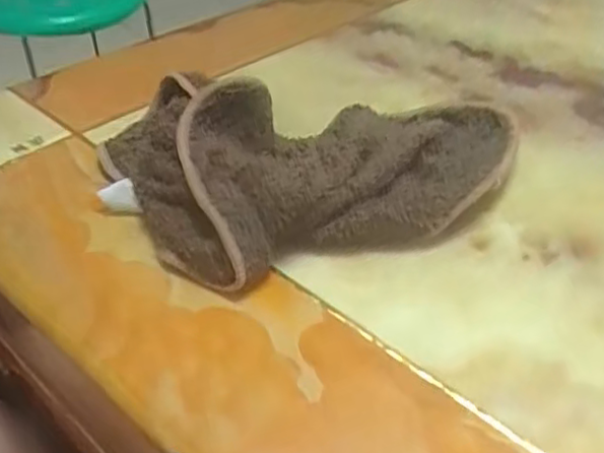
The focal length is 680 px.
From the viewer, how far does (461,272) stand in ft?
1.089

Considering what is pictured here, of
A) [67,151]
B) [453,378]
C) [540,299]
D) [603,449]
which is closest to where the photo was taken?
[603,449]

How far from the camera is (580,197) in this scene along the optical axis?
38.7 centimetres

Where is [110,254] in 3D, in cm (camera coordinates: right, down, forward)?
(-9.7, 1.4, 34.6)

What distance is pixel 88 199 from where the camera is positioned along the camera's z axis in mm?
373

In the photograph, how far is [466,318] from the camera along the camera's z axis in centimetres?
30.9

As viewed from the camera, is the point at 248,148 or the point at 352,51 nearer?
the point at 248,148

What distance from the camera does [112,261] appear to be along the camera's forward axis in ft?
1.120

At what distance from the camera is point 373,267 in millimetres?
336

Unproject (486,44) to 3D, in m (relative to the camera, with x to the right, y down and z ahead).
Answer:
(0.144, -0.142, 0.539)

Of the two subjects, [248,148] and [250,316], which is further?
[248,148]

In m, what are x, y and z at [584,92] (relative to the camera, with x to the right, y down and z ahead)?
(0.197, -0.093, 0.479)

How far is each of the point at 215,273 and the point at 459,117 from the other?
0.201 meters

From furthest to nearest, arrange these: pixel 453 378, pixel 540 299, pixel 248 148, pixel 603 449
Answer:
1. pixel 248 148
2. pixel 540 299
3. pixel 453 378
4. pixel 603 449

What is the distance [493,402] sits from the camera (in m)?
0.274

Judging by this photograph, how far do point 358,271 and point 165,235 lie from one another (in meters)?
0.095

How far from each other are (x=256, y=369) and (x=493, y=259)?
13.6cm

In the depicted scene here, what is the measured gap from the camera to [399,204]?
1.121ft

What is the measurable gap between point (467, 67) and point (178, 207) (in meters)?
0.272

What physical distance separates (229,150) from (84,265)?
0.092m

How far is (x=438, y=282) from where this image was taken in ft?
1.076

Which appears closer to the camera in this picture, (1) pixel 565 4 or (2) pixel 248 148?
(2) pixel 248 148

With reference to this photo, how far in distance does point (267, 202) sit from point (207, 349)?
0.253 feet
